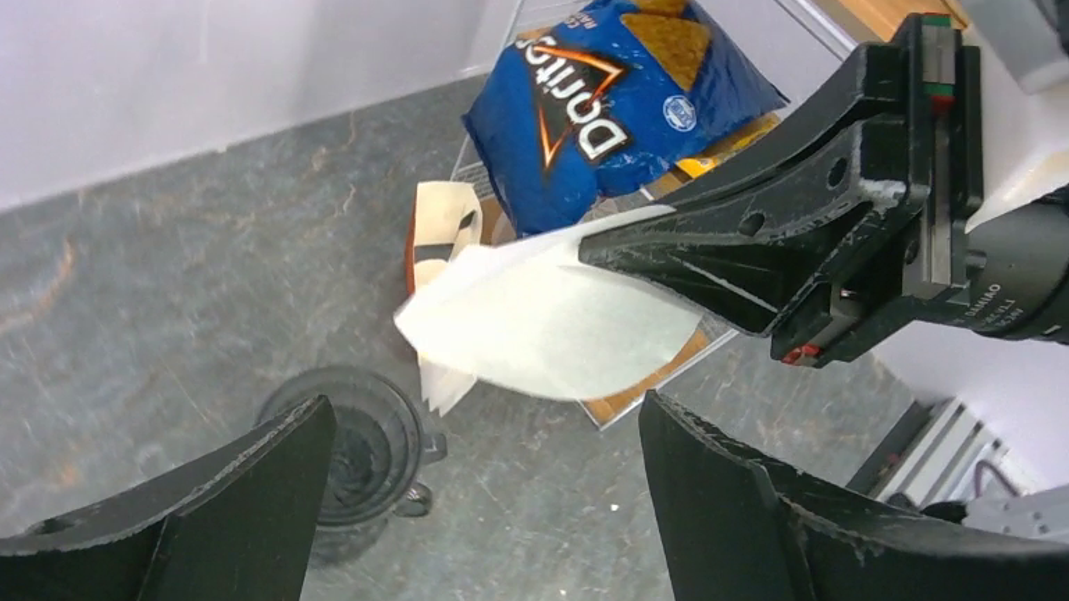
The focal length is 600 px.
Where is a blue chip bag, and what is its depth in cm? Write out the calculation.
Pixel: (620, 92)
Endpoints: (486, 165), (724, 35)
Size in pixels = sqrt((724 - 486)^2 + (165 - 35)^2) = 271 px
Physical size ≈ 21.9 cm
Depth = focal length * physical size / size in pixels = 600 * 21.9 / 271 = 48.5 cm
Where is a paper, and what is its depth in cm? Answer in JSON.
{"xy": [526, 316], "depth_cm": 22.4}
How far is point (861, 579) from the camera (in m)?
0.061
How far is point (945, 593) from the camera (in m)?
0.050
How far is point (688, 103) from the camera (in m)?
0.459
